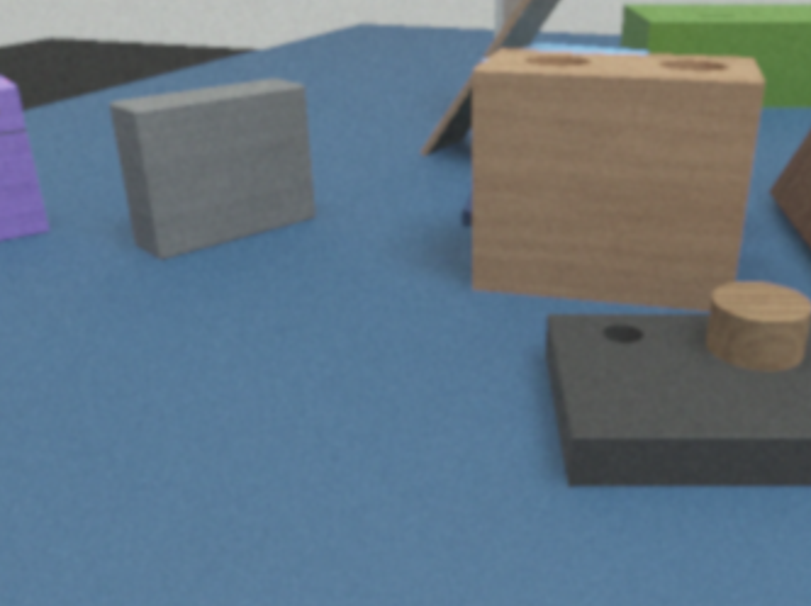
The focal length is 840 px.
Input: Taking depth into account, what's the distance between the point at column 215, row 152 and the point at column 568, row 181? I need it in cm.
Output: 14 centimeters
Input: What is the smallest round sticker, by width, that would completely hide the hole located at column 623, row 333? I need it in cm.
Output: 1 centimeter
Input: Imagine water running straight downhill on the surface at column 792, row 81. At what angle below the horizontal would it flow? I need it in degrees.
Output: 90°
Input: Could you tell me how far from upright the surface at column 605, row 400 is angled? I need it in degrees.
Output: 90°
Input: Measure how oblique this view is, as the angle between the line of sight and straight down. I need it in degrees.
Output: 65°
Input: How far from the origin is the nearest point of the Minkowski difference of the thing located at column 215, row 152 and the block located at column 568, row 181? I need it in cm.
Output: 8 centimeters
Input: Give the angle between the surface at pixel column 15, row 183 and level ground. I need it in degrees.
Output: 90°
